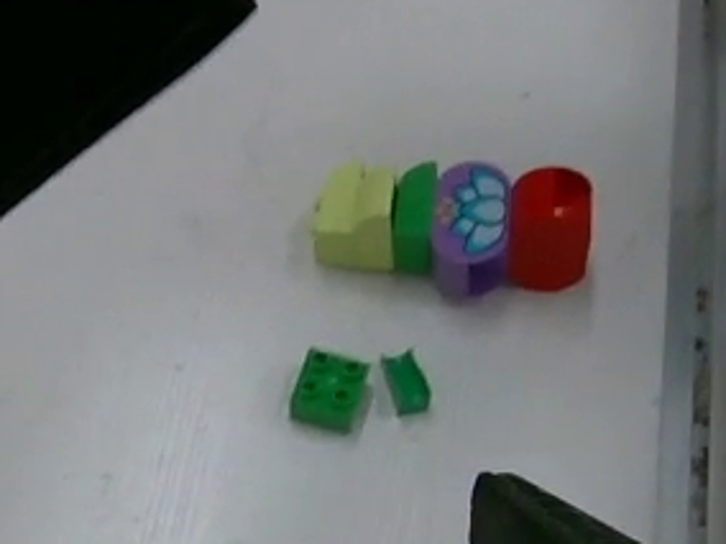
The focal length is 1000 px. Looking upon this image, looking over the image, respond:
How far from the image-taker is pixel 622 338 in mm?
535

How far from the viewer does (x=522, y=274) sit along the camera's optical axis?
1.765 ft

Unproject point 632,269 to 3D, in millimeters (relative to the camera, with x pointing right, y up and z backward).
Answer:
(140, 0, -560)

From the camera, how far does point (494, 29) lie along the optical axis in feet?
2.151

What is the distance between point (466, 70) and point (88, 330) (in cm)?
28.0

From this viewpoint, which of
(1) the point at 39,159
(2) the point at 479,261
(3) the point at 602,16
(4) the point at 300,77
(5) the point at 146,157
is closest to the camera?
(1) the point at 39,159

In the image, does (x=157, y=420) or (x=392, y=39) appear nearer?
(x=157, y=420)

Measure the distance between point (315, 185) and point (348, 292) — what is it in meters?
0.074

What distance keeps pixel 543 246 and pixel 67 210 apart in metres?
0.259

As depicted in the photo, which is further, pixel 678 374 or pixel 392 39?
pixel 392 39

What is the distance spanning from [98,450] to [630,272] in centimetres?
29.4

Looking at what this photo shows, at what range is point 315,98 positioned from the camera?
0.617m

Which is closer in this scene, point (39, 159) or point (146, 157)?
point (39, 159)

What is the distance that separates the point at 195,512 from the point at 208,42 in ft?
1.299

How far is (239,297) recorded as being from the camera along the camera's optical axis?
1.752 ft

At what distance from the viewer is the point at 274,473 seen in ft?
1.569

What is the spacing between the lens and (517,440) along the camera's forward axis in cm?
49.9

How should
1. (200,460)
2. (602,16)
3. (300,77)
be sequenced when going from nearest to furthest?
(200,460) → (300,77) → (602,16)

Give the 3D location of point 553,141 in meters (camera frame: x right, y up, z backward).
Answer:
(0.106, 0.073, -0.607)

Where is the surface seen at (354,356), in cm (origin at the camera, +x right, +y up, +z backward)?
(-0.5, -4.4, -51.8)

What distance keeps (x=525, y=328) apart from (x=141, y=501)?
21.6cm

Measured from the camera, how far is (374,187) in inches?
20.60

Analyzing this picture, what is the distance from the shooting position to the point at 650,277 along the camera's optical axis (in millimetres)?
558
